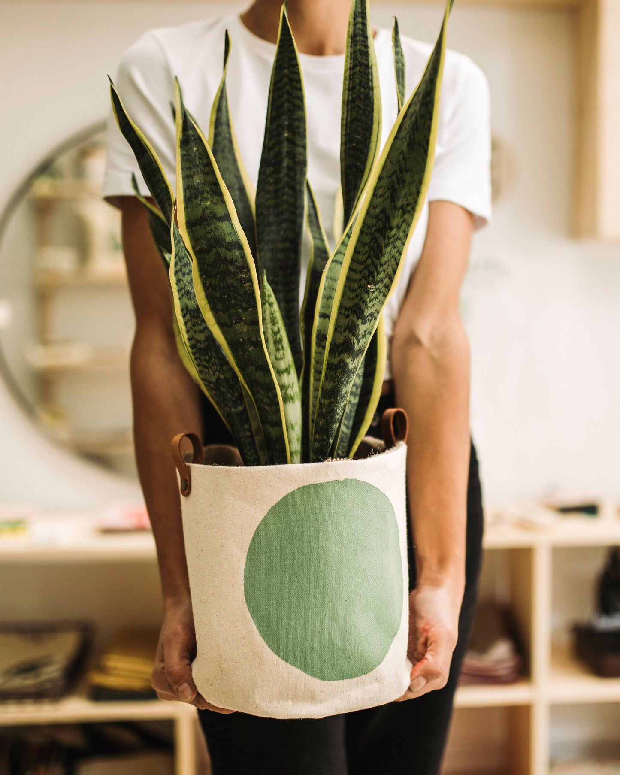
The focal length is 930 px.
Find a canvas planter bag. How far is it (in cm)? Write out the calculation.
Pixel: (298, 579)
Opposite edges: (294, 466), (305, 717)
Apparent size = sqrt((305 - 294)^2 + (717 - 466)^2) = 251 px
Physical size ≈ 21.8 cm
Depth = focal length * physical size / apparent size = 930 * 21.8 / 251 = 80.8 cm
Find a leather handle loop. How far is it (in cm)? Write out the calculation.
Pixel: (182, 462)
Opposite edges: (184, 497), (187, 432)
Apparent size = sqrt((187 - 184)^2 + (497 - 432)^2) = 65 px
Physical size ≈ 5.8 cm
Depth = focal length * physical size / apparent size = 930 * 5.8 / 65 = 83.0 cm
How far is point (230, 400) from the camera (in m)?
0.86
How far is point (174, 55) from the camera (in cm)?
103.4
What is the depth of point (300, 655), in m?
0.80
